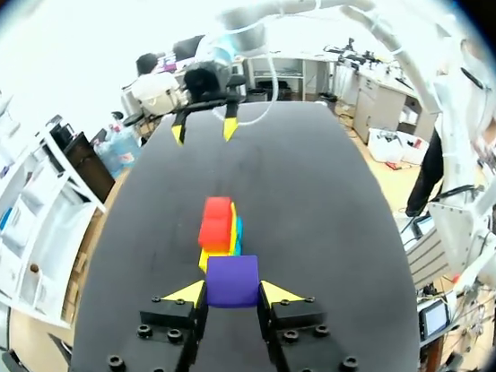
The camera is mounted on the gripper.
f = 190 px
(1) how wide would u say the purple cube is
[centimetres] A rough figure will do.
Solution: approximately 3cm
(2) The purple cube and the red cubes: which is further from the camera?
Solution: the red cubes
